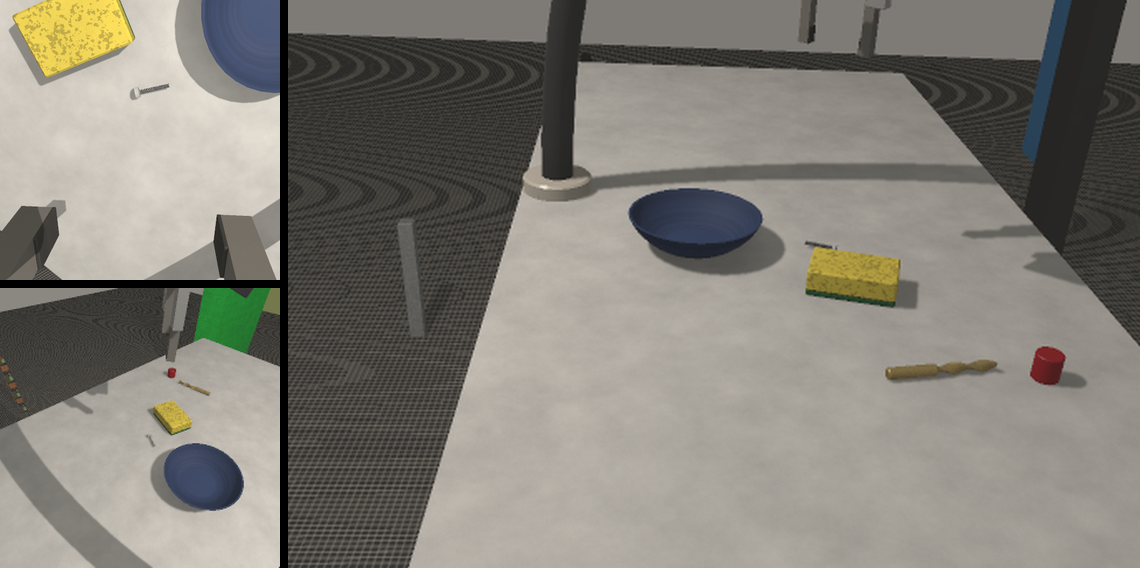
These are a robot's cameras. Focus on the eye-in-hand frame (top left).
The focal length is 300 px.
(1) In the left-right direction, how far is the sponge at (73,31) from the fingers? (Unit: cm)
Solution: left by 8.1
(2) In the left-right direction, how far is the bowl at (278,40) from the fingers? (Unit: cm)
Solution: right by 12.5
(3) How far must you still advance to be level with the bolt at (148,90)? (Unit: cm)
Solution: 23.6
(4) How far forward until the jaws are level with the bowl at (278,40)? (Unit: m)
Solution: 0.240
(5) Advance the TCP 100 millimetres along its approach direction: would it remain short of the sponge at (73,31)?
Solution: Yes
